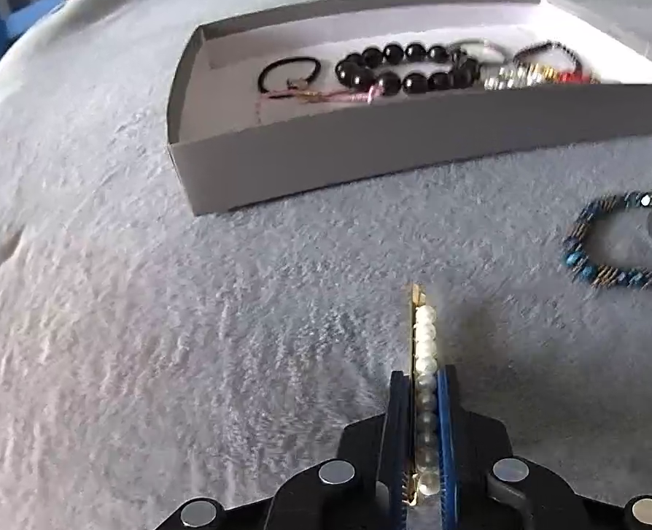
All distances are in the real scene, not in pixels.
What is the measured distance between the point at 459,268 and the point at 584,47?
263 millimetres

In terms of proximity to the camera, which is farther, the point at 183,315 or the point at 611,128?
the point at 611,128

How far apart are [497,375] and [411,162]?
102 millimetres

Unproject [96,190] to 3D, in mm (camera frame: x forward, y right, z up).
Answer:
(219, -126, 40)

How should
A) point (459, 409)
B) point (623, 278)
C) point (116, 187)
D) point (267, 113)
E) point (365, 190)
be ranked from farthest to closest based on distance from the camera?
1. point (267, 113)
2. point (116, 187)
3. point (365, 190)
4. point (623, 278)
5. point (459, 409)

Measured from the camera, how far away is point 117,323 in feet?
0.506

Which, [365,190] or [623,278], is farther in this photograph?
[365,190]

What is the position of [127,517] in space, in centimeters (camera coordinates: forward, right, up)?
(10.3, -6.0, -6.8)

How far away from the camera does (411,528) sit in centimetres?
9.5

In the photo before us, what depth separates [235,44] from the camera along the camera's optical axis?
30.1 centimetres

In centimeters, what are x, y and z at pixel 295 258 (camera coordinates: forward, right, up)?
(16.4, -1.1, 0.2)

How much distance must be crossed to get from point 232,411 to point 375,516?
0.068 meters

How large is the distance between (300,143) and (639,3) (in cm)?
64.1

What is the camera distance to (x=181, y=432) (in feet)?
0.398

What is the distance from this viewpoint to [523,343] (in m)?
0.126

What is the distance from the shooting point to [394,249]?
0.528 feet

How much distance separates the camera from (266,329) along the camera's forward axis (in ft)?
0.472

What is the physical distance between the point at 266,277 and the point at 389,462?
9.3 cm

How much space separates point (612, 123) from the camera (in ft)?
0.620

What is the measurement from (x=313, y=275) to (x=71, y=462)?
0.348 ft

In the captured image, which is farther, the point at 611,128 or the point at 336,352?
the point at 611,128

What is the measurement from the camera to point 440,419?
9.2 centimetres

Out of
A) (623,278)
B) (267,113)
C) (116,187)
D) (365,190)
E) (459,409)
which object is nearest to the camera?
(459,409)
